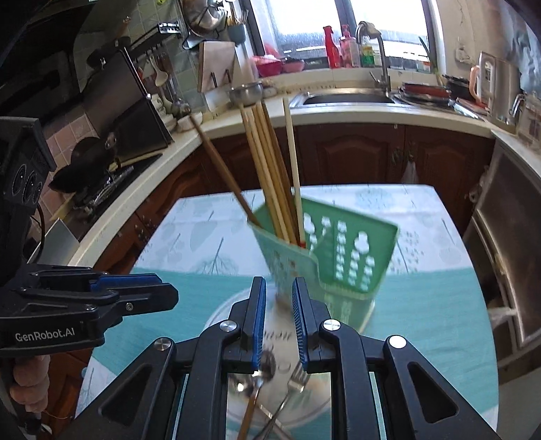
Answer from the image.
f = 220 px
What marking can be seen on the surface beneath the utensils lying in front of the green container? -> There is a pale circular ring marked on the blue-green surface.
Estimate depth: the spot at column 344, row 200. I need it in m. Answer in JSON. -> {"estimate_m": 0.432}
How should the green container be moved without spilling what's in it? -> Keep it upright and lift it slowly with a firm hold, since long sticks are standing loosely inside.
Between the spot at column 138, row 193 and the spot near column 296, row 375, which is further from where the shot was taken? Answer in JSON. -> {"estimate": "spot at column 138, row 193"}
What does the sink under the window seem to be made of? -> It looks like it's made of metal, probably stainless steel.
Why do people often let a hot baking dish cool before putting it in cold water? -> A sudden change in temperature can make the dish crack or warp.
